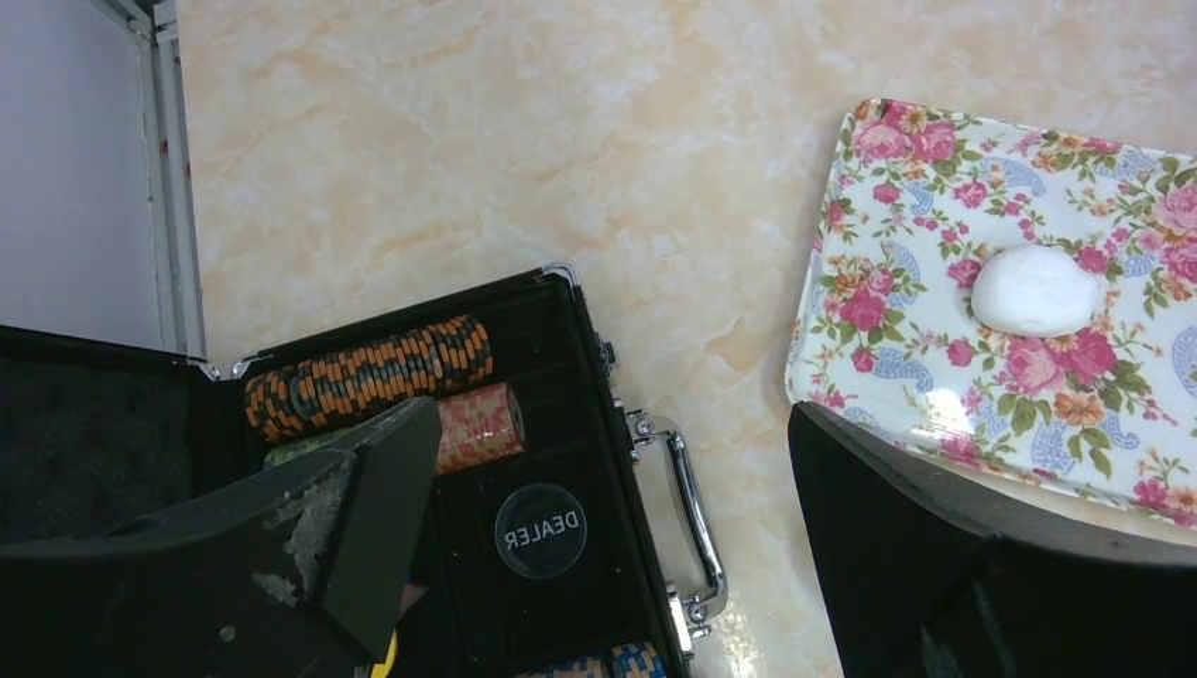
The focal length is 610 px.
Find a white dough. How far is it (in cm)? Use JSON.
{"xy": [1036, 295], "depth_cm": 32.6}
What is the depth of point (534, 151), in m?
0.410
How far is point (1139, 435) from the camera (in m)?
0.325
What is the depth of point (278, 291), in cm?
39.7
